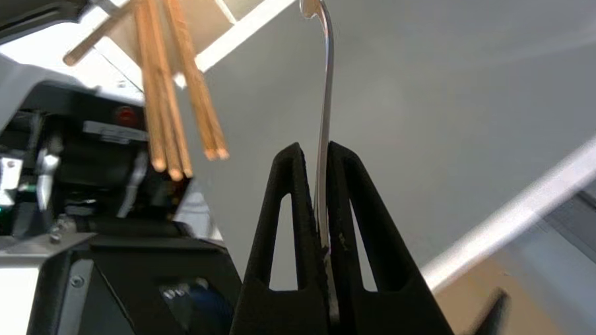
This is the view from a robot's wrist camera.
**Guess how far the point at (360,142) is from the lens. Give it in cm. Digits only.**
32.5

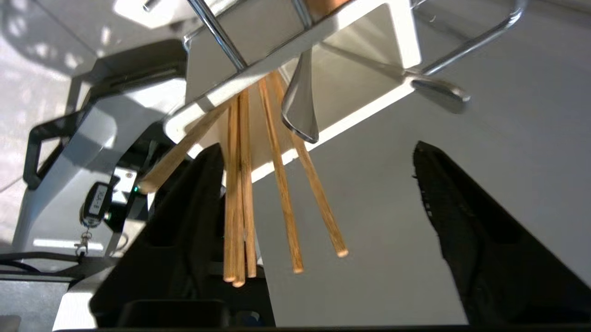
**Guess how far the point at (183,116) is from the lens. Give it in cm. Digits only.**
19.4

